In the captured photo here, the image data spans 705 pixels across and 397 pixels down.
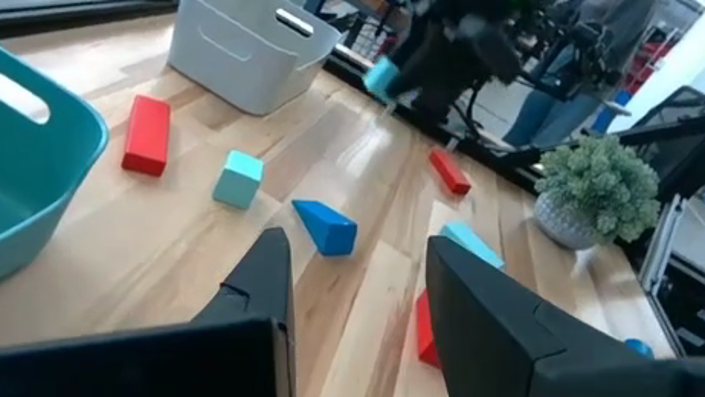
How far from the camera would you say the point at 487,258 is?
45.6cm

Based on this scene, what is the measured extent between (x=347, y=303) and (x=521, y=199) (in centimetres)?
44.1

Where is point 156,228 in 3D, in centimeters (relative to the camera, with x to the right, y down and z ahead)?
(-13.1, 2.0, 33.2)

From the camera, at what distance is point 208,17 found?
476 millimetres

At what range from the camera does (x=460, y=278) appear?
80mm

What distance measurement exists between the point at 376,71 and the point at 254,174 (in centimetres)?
15.6

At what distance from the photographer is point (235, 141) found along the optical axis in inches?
18.37

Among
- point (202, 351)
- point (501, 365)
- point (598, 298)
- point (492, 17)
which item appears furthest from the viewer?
point (598, 298)

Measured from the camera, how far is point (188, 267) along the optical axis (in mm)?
318

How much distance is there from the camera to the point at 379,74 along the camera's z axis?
1.473 ft

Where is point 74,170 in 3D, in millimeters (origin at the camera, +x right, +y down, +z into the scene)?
(-149, -15, 262)

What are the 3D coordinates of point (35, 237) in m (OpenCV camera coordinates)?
(-0.155, 0.019, 0.242)

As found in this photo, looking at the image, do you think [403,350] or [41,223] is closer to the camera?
[41,223]

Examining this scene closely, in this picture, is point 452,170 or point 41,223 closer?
point 41,223

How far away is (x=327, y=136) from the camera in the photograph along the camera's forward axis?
56.9 centimetres

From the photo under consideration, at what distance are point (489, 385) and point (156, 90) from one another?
18.33 inches

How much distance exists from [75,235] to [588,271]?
0.577 m

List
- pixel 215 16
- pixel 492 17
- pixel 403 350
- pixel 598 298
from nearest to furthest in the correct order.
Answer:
pixel 403 350 → pixel 492 17 → pixel 215 16 → pixel 598 298

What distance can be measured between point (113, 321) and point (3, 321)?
0.049 metres

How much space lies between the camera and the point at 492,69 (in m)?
0.378

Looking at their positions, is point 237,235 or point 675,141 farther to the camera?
point 675,141

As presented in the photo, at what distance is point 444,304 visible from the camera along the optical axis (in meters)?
0.087

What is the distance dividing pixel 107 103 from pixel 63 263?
18.7 centimetres
